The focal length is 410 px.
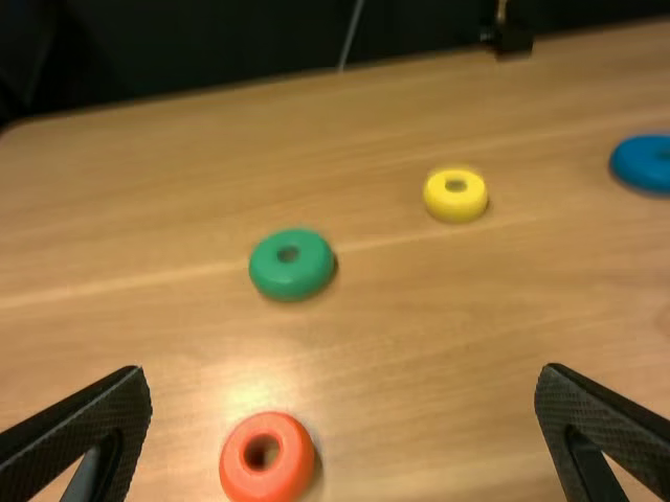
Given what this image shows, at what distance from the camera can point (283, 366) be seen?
23.6 centimetres

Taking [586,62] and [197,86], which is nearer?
[586,62]

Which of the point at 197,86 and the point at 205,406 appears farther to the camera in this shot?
the point at 197,86

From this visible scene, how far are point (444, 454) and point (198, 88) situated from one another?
22.82 inches

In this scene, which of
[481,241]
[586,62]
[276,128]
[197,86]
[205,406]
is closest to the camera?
[205,406]

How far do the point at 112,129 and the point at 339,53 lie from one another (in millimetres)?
321

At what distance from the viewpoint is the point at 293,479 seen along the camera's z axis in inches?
6.85

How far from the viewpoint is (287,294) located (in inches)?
10.34

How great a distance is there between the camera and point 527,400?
0.675 feet

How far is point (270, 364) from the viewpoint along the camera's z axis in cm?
23.8

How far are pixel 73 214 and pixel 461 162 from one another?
361mm

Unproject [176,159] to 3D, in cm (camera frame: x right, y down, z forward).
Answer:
(-17.2, -9.5, 43.3)

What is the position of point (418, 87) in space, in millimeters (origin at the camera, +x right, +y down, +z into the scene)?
(97, -196, 495)

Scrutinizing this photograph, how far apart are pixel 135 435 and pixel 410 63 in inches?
22.59

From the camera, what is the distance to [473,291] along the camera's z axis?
260 millimetres

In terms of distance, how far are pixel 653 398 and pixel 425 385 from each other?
110mm

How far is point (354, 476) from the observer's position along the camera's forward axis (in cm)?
18.9

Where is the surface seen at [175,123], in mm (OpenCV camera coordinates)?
(-200, -154, 500)

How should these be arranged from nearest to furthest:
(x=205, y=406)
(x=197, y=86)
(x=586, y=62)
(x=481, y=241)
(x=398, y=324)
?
(x=205, y=406)
(x=398, y=324)
(x=481, y=241)
(x=586, y=62)
(x=197, y=86)

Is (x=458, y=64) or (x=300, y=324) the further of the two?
(x=458, y=64)

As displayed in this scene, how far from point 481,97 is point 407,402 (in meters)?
0.368

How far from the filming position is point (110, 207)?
1.249 feet

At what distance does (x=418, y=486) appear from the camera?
0.600ft
